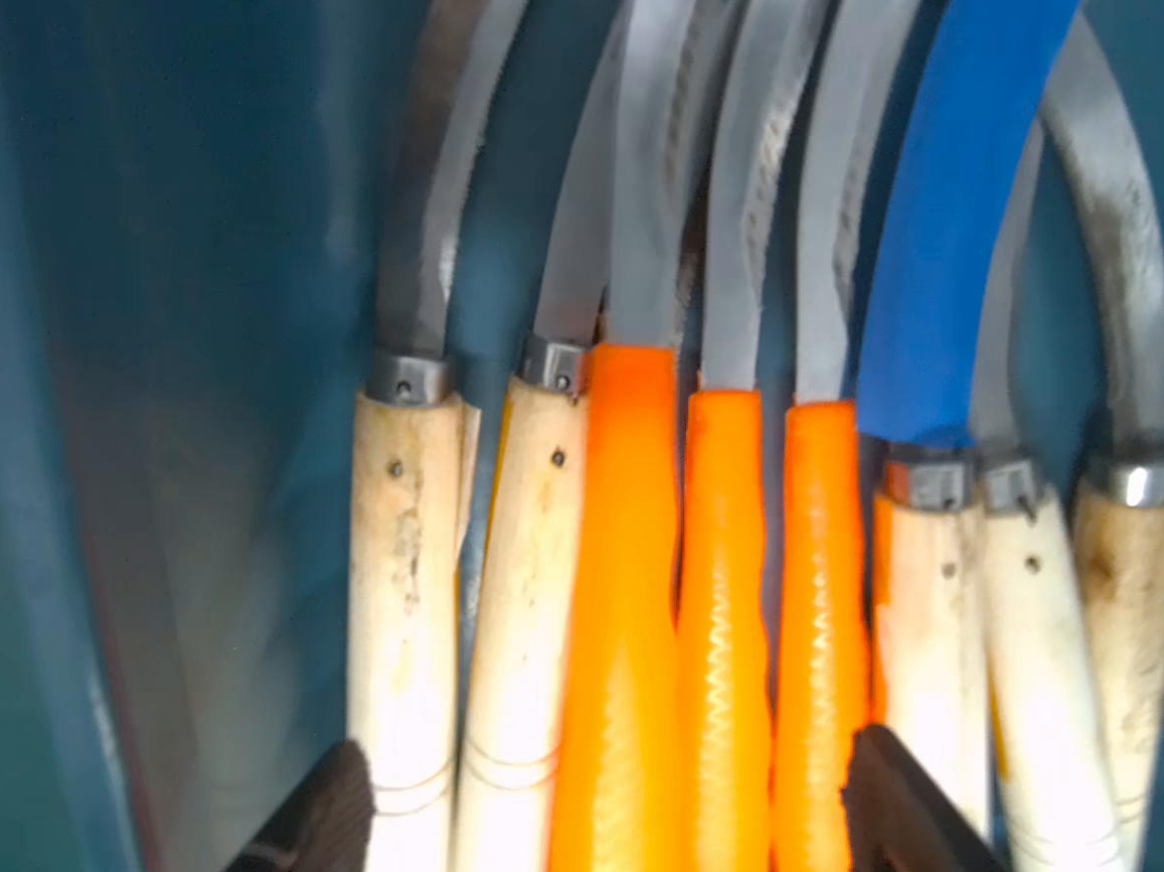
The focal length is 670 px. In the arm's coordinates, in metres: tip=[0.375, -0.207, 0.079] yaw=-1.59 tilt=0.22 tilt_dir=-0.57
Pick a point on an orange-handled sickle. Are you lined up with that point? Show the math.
Orange-handled sickle: pixel (821, 622)
Spot straight below the gripper: (561, 618)
Gap right in the image ≈ 0.055 m
Gap up in the image ≈ -0.005 m
Image right, in the arm's axes = (cos(yaw), sin(yaw)) = (cos(-1.59), sin(-1.59)) = (-0.019, -1.000)
Image up, in the arm's axes = (-sin(yaw), cos(yaw)) = (1.000, -0.019)
Move = gap right × image right + gap up × image up = 0.055 × (-0.019, -1.000) + (-0.005) × (1.000, -0.019) = (-0.006, -0.055) m
New position = tip + move = (0.375, -0.207) + (-0.006, -0.055) = (0.369, -0.262) m
Length of the move = √((-0.006)² + (-0.055)²) = 0.055 m
Lined up (within 0.02 m)? 0.055 ≥ 0.02, so no
